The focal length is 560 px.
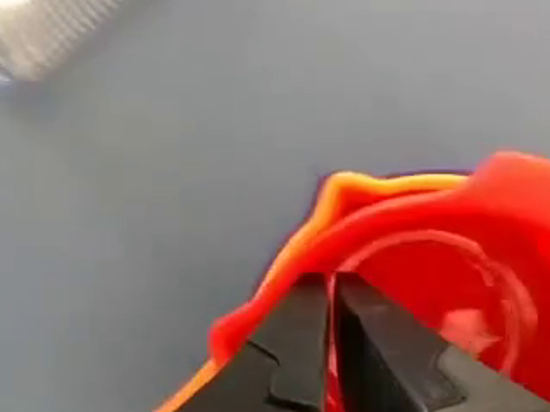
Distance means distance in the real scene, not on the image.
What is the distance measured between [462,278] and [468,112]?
76 mm

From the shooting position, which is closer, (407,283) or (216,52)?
(407,283)

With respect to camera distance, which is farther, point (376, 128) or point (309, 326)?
point (376, 128)

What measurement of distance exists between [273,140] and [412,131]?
0.151 feet

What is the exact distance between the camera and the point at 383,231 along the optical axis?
0.389ft

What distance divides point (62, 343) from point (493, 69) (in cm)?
17.1

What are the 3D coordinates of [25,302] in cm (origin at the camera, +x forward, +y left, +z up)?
(19.7, 8.6, -3.3)

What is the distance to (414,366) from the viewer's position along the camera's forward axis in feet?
0.23

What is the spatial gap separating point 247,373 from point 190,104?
0.14 m

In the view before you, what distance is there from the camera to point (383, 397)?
71 millimetres

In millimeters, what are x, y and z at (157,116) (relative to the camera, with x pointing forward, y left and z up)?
(195, 40, 31)

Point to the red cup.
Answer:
[497, 305]

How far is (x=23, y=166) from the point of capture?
200 millimetres

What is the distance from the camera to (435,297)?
0.13 metres

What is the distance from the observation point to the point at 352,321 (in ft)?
0.28

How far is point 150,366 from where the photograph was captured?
0.19 meters

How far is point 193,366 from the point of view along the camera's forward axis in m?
0.19

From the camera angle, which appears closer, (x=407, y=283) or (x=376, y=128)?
(x=407, y=283)
